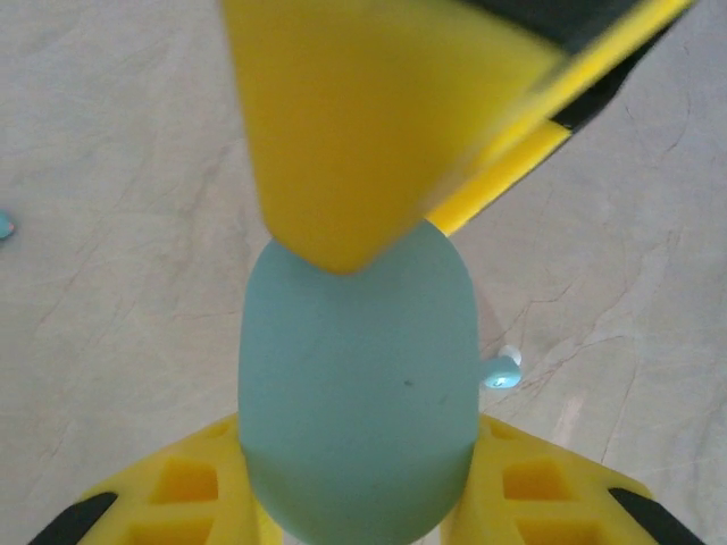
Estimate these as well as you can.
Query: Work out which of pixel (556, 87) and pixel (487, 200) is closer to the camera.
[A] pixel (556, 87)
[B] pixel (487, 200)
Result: [A] pixel (556, 87)
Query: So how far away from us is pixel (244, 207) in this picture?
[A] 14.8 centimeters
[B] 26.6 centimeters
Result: [B] 26.6 centimeters
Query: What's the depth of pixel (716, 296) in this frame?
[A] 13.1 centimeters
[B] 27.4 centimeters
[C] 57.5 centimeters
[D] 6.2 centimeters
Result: [B] 27.4 centimeters
